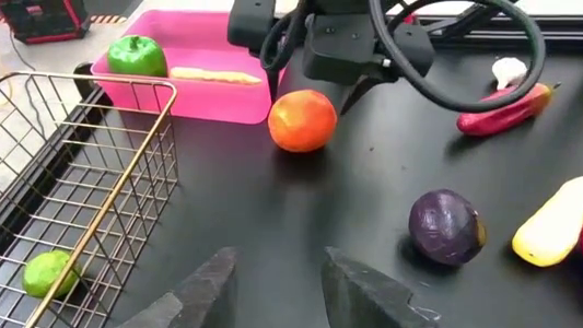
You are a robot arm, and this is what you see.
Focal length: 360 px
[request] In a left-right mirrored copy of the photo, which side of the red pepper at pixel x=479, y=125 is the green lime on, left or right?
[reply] right
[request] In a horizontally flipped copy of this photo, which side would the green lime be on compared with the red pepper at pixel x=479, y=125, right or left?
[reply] right
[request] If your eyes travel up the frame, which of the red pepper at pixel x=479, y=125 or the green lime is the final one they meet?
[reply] the red pepper
